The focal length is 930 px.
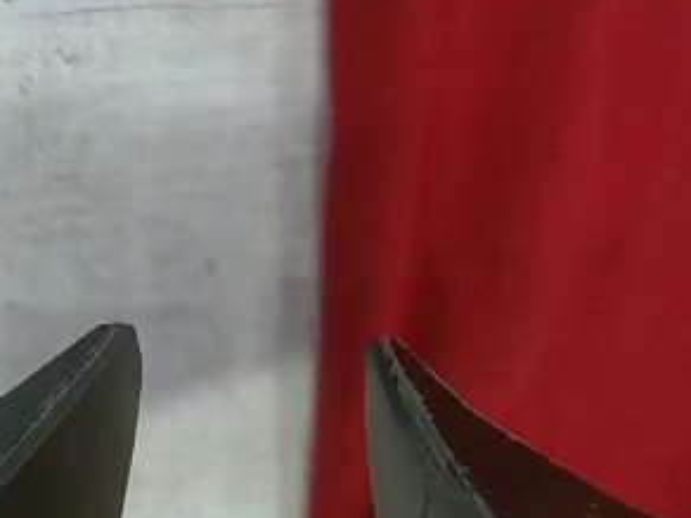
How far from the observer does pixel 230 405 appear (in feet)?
0.574

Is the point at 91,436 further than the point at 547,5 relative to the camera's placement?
No

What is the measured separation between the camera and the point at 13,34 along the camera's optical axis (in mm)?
139

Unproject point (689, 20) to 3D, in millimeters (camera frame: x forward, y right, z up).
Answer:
(178, 64, 45)

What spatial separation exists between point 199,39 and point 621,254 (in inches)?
3.72

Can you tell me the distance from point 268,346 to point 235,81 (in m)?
0.050

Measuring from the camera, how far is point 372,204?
16.9 centimetres

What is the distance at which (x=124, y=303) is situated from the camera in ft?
0.525

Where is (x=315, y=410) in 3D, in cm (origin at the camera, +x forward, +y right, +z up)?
(18.2, -0.6, -2.9)

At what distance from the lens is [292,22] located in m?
0.155

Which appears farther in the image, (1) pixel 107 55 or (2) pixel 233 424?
(2) pixel 233 424

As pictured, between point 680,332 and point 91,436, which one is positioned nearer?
point 91,436

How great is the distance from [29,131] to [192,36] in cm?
3.0

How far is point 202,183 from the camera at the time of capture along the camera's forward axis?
158 mm

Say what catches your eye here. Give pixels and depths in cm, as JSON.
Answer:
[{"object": "red cloth", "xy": [663, 27], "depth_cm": 17.6}]

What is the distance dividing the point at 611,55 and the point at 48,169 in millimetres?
103

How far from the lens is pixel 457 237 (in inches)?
7.02

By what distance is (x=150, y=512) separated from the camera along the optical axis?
17.7 centimetres
